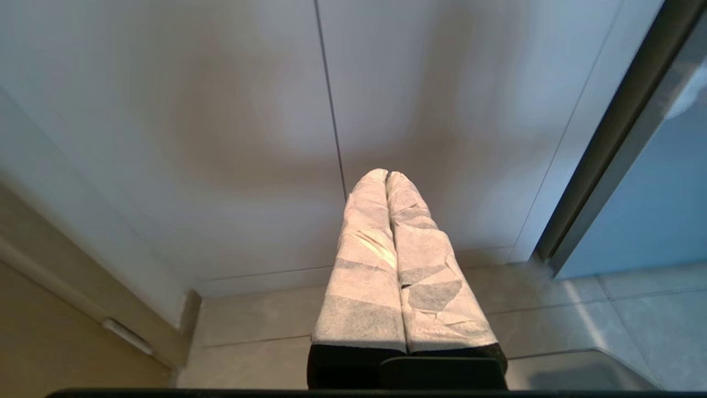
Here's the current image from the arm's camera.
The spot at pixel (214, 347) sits 1.001 m from the camera.
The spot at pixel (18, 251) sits 0.504 m from the camera.
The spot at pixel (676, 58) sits 0.599 m from the camera.
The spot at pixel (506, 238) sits 1.011 m from the camera.
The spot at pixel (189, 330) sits 0.977 m from the camera.
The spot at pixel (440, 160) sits 0.762 m from the camera.
